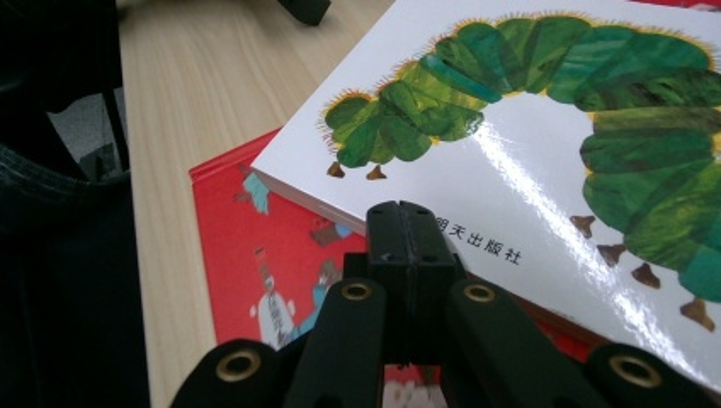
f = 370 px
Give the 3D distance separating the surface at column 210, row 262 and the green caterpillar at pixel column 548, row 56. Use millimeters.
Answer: It comes to 147 mm.
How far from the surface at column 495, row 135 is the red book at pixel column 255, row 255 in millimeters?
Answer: Around 91 mm, point to point.
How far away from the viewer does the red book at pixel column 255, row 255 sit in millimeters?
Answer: 133 mm or so.
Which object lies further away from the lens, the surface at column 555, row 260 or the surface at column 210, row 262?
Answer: The surface at column 210, row 262 is more distant.
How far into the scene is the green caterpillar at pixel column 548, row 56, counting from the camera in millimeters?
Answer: About 137 mm from the camera.
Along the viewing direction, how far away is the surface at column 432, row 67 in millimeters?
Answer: It's roughly 151 mm from the lens.
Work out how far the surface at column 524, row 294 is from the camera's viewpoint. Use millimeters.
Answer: The depth is 84 mm.
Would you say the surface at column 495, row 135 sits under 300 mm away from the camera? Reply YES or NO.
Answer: YES
